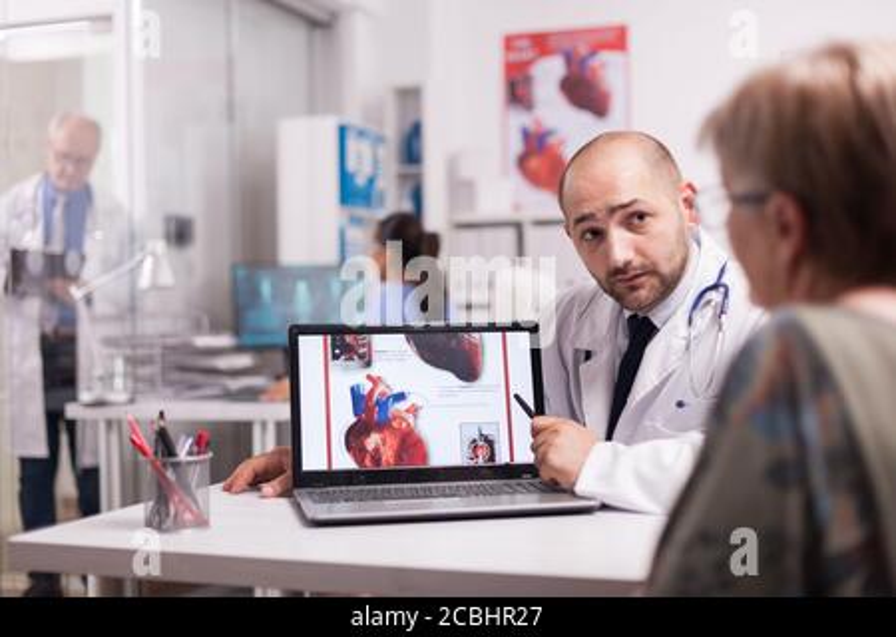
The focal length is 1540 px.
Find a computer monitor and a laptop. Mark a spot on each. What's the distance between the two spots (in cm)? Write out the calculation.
Computer monitor: pixel (283, 301), depth ~ 463.1 cm
Laptop: pixel (417, 424), depth ~ 222.6 cm
Gap across the image ~ 49.2 cm
Depth gap = 463.1 - 222.6 = 240.5 cm
Straight-line distance = sqrt(gap across the image**2 + depth gap**2) = sqrt(49.2**2 + 240.5**2) = 245.5 cm
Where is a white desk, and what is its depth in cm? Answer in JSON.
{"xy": [361, 548], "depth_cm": 190.0}
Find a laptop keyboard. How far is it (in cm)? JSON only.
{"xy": [429, 490], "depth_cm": 217.6}
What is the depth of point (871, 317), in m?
1.48
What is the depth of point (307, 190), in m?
5.36
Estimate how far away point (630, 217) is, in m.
2.44
